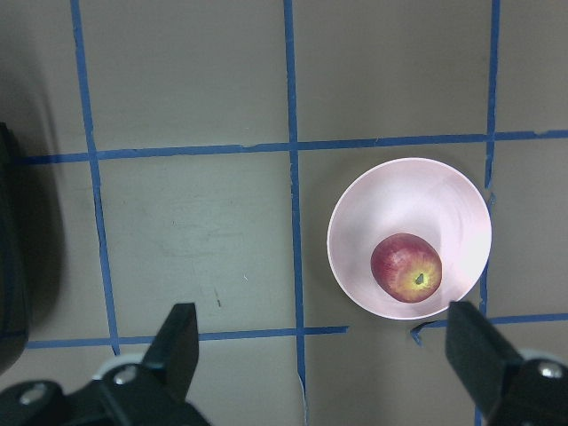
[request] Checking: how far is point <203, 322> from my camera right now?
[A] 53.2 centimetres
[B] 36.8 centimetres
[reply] A
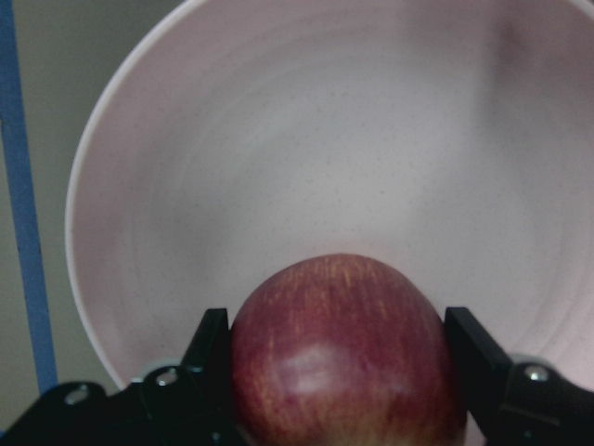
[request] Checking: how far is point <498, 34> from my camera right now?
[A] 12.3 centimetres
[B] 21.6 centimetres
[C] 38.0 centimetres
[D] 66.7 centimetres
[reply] A
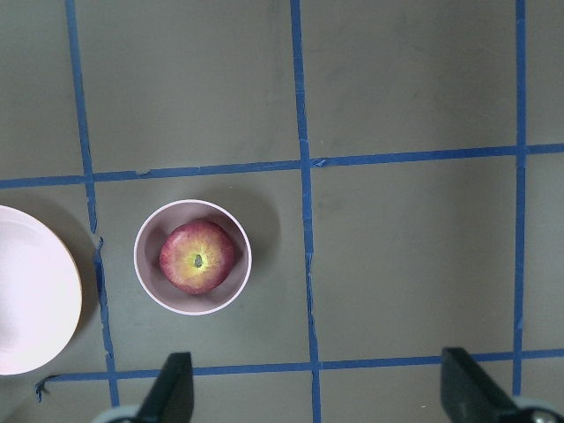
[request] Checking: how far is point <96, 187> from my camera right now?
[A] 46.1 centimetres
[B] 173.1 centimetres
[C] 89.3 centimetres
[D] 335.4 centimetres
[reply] A
